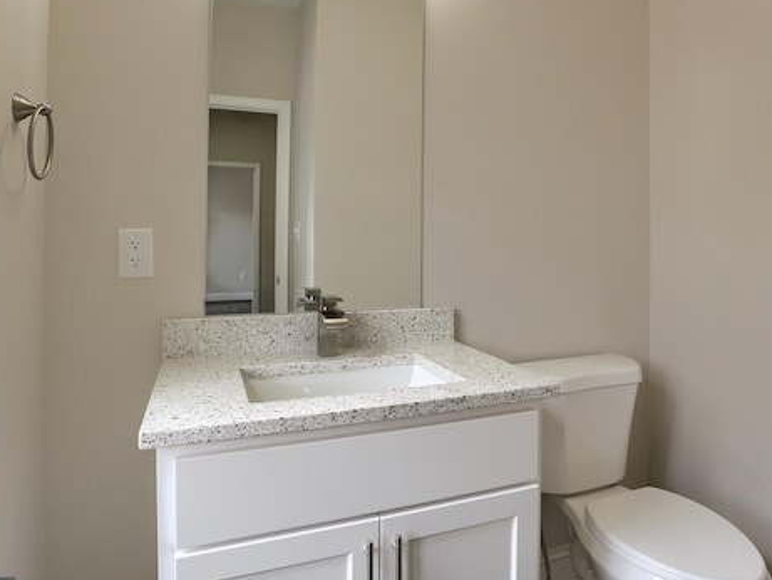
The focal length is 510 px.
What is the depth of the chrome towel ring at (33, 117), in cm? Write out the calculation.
Opposite edges: (28, 98), (40, 180)
Actual size ≈ 16.2 cm
Apparent size = √((40 - 28)² + (180 - 98)²) = 83 px
Depth = focal length × actual size / apparent size = 510 × 16.2 / 83 = 99.5 cm
